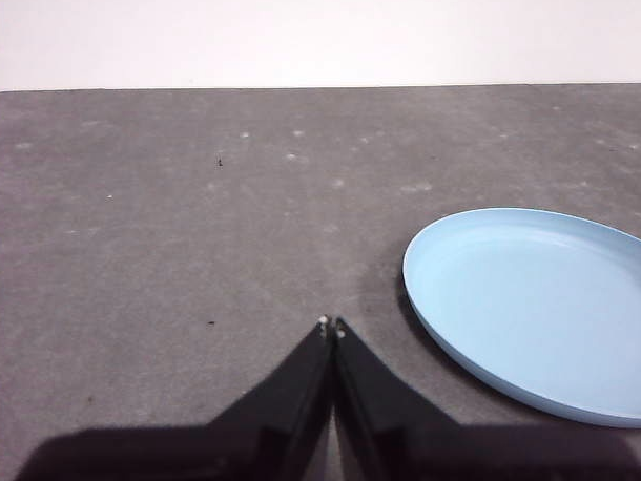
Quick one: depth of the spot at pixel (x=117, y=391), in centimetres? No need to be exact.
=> 25
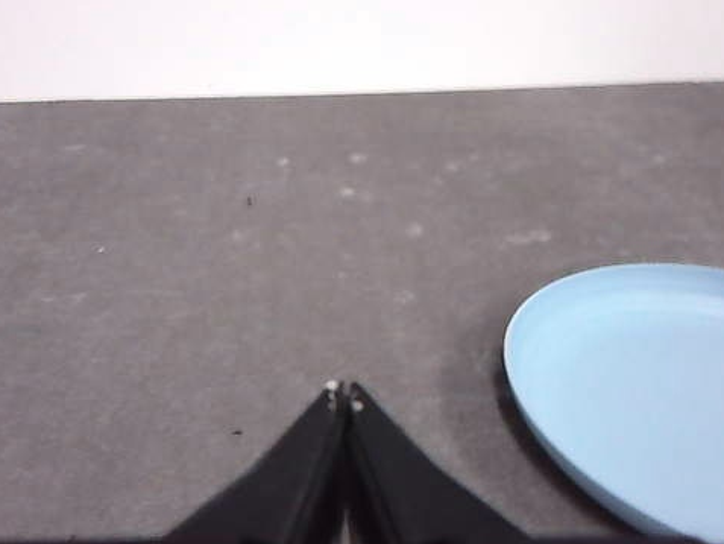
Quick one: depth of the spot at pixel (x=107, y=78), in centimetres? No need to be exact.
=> 72
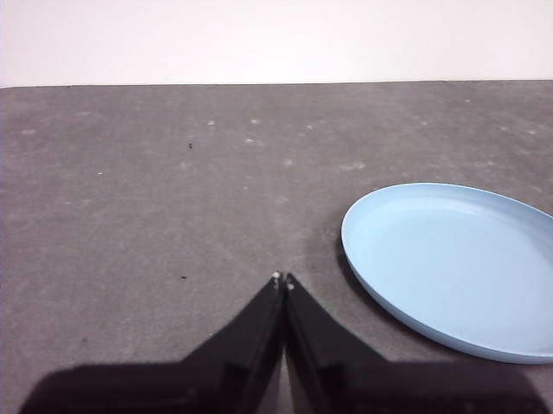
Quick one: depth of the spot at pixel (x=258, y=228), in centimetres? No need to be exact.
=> 36
